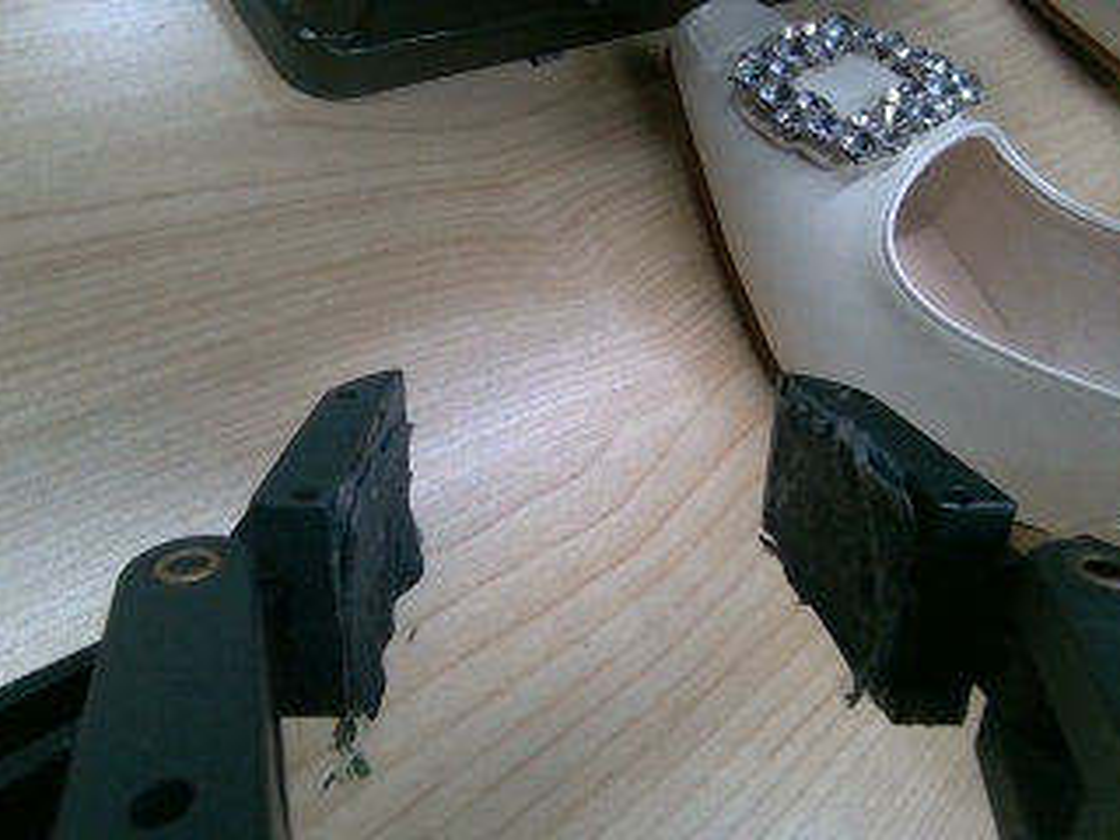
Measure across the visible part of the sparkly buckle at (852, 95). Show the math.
True size ≈ 4.2 cm
Edge pixels: (753, 46), (926, 132)
Apparent size = √((926 − 753)² + (132 − 46)²) = 193 px
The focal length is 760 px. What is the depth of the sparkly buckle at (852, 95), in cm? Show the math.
Depth = focal length × true size ÷ apparent size = 760 × 4.2 ÷ 193 = 16.5 cm
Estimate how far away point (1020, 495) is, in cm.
14.7
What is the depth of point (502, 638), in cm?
13.4
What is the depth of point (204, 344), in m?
0.137
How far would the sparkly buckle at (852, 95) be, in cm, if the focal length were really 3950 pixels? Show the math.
Depth = focal length × true size ÷ apparent size = 3950 × 4.2 ÷ 193 = 86.0 cm
